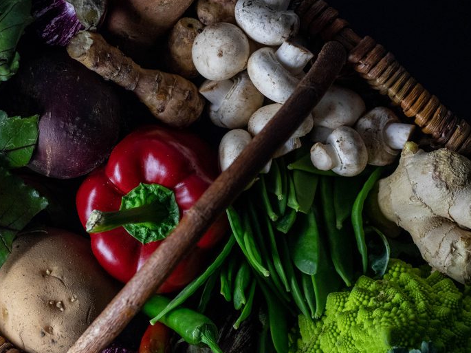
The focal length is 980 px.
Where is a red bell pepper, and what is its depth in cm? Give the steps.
Pixel: (148, 201)
Edges: (120, 280), (174, 129)
Size in the image = √((174 − 120)² + (280 − 129)²) = 160 px
True size ≈ 10.0 cm
Distance = focal length × true size ÷ size in the image = 980 × 10.0 ÷ 160 = 61.2 cm
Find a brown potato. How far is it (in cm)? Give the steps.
Pixel: (48, 292)
Edges: (15, 345), (82, 238)
Size in the image = √((82 − 15)² + (345 − 238)²) = 126 px
True size ≈ 7.7 cm
Distance = focal length × true size ÷ size in the image = 980 × 7.7 ÷ 126 = 59.9 cm
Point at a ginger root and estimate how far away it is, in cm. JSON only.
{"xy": [445, 210], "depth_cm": 58.7}
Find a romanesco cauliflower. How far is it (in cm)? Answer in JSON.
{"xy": [381, 331], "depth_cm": 55.8}
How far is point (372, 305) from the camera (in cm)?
58.0
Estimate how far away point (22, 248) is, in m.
0.61
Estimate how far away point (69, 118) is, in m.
0.59
